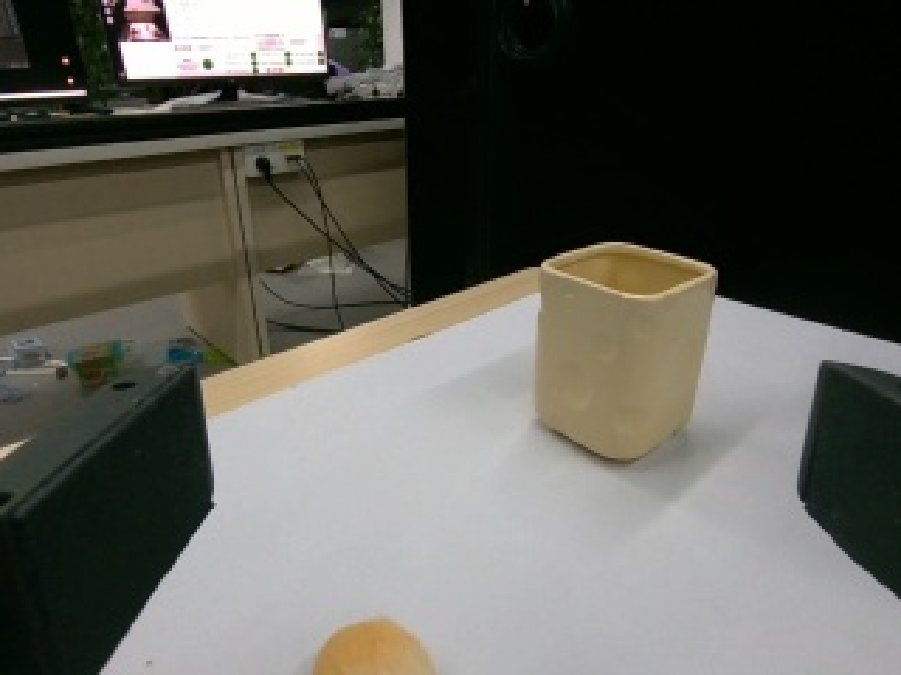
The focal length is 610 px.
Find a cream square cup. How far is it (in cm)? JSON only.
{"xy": [595, 338], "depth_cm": 34.0}
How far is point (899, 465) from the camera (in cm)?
6.9
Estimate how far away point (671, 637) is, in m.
0.259
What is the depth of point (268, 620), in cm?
26.8
